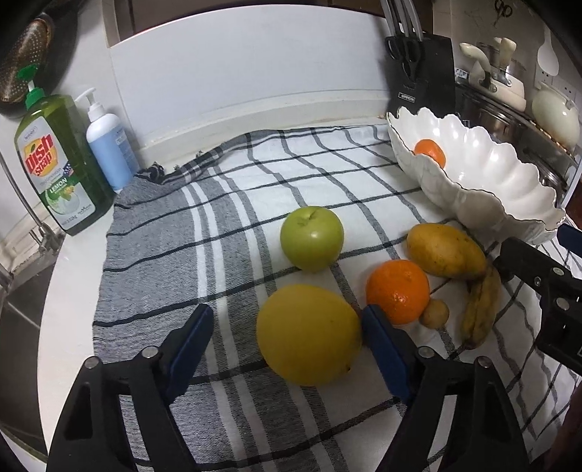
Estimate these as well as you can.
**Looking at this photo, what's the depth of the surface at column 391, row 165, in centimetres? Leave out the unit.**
28.5

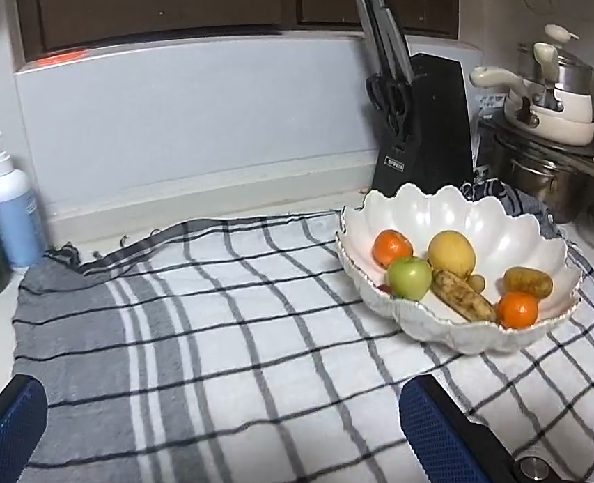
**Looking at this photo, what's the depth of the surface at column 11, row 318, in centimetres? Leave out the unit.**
40.1

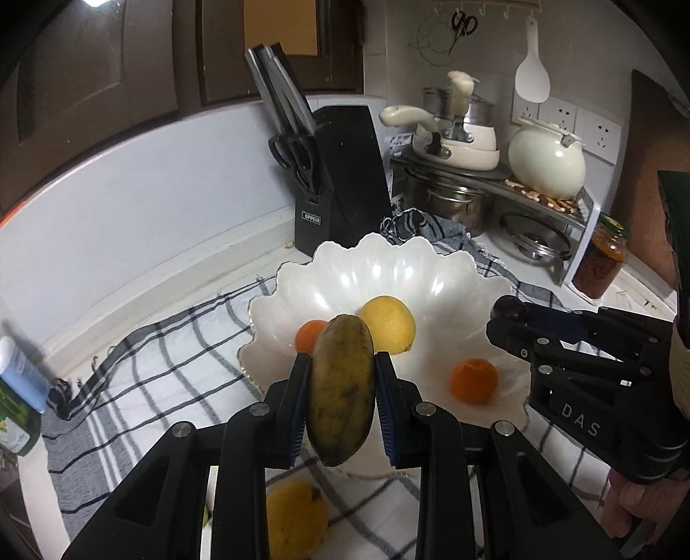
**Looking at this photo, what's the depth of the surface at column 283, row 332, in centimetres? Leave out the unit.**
26.8

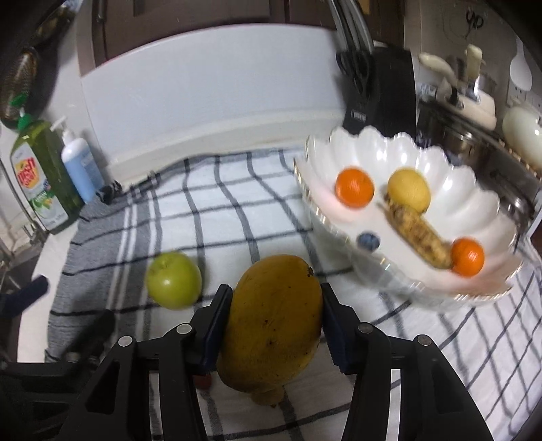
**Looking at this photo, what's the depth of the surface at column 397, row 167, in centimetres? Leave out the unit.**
26.9

